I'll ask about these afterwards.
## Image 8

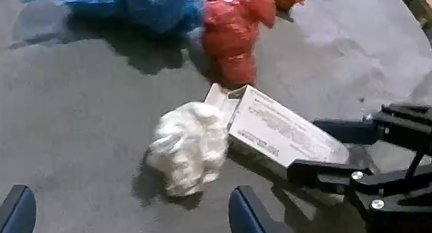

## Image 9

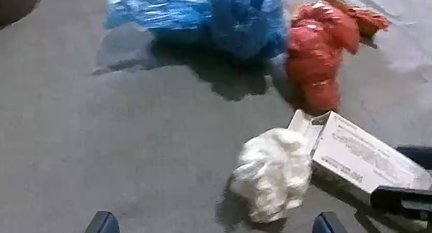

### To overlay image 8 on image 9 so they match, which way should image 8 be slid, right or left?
right

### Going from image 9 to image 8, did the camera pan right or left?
right

